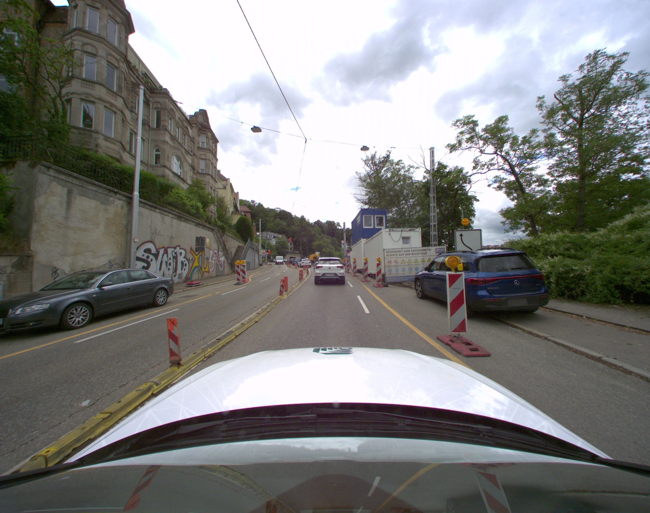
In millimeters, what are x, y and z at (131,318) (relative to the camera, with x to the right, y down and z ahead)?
(-5717, 1804, 7007)

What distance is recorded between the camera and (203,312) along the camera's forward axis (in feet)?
23.6

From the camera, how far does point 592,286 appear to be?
6.33 meters

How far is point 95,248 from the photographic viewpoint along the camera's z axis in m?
9.90

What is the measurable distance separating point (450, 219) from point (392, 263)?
30.8 ft

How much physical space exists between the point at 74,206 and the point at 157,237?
445 cm

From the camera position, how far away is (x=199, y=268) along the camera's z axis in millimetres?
18157

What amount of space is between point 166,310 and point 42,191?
228 inches

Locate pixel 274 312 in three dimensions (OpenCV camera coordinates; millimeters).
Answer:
(-1566, 1615, 6882)

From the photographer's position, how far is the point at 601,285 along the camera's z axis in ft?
20.8

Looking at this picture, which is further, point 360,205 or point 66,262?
point 360,205

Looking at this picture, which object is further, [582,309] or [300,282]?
[300,282]

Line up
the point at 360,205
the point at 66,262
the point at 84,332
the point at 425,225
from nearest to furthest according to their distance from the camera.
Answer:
1. the point at 84,332
2. the point at 66,262
3. the point at 425,225
4. the point at 360,205

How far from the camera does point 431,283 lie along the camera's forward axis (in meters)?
7.75

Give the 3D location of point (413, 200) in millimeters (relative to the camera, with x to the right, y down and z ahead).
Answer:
(8226, -5300, 23798)

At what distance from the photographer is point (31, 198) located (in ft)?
26.1

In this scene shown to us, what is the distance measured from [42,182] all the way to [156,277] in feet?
15.4

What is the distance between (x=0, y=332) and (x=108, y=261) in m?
5.62

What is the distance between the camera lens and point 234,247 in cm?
3092

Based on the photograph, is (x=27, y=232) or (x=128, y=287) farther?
(x=27, y=232)

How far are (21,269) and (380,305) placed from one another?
1131 centimetres

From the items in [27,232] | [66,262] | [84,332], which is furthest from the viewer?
[66,262]

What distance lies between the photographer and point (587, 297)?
257 inches
